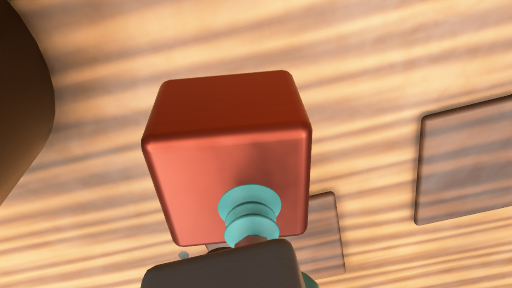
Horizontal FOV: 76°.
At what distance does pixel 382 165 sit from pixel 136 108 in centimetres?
27.9

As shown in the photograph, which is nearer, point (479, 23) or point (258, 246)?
point (258, 246)

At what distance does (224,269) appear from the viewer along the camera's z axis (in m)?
0.06

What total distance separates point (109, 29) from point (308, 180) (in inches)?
9.01

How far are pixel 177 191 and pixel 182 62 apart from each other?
196 mm

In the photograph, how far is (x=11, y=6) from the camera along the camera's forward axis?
24.7 centimetres

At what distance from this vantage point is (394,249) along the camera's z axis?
486 millimetres

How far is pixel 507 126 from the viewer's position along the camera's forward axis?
347 millimetres

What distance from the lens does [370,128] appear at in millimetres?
349

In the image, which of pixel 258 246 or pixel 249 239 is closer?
pixel 258 246

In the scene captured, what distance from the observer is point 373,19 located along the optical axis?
0.919 feet

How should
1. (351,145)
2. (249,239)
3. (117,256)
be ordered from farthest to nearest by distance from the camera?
(117,256), (351,145), (249,239)

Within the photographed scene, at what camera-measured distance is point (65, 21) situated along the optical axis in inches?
10.32

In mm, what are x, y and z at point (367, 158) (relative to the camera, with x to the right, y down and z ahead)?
(128, 17, 374)

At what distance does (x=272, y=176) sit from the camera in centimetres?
11.9

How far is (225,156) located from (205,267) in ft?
0.17

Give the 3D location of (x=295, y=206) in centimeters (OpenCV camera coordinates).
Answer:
(1.6, 2.5, 13.0)

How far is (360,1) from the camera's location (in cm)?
27.0

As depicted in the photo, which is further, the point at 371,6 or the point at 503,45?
the point at 503,45

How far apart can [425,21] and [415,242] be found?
33.1 centimetres

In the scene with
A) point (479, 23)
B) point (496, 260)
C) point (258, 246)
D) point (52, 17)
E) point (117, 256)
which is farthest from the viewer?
point (496, 260)

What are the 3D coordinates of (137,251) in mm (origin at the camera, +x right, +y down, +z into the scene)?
(-161, 146, 443)

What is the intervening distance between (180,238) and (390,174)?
0.32m
